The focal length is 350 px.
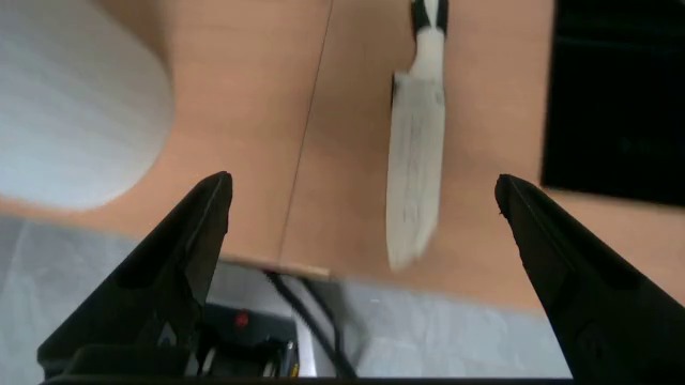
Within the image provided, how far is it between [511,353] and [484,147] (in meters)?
0.939

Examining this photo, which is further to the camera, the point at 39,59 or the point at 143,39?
the point at 143,39

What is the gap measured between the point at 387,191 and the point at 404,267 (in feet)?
0.219

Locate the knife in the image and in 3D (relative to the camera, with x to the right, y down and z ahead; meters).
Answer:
(416,160), at (0.066, -0.025, 0.307)

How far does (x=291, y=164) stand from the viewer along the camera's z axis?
32.4 cm

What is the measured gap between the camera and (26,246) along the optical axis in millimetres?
1223

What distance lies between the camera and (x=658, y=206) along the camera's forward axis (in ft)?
0.959

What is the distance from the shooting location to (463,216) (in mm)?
303

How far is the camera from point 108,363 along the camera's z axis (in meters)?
0.060

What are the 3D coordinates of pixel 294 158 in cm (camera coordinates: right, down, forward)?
(-4.3, -2.9, 32.4)

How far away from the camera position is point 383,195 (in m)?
0.311

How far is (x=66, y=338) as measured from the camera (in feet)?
0.227

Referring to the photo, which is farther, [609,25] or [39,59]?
[609,25]

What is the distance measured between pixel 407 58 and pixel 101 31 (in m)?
0.249

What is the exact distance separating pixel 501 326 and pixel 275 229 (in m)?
0.960

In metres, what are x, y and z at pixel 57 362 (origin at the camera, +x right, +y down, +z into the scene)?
(-0.052, 0.032, 0.063)

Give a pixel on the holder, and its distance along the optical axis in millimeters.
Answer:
(74,118), 235 millimeters

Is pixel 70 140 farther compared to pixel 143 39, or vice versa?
pixel 143 39

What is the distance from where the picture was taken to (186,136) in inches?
13.21
